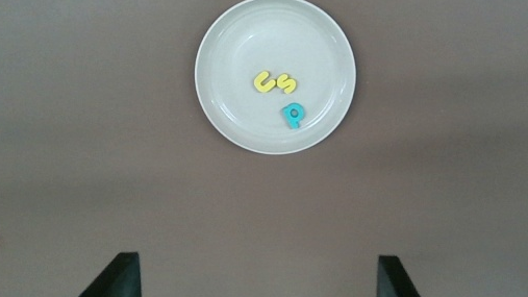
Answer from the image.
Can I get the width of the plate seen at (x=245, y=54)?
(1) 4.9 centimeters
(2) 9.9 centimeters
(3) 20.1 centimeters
3
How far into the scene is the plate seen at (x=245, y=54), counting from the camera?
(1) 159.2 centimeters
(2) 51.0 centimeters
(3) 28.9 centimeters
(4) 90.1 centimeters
2
